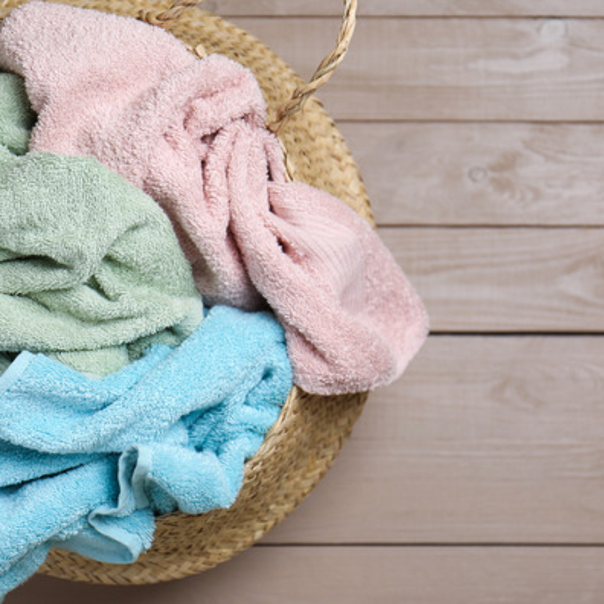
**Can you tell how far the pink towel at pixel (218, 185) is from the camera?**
Approx. 106.1 centimeters.

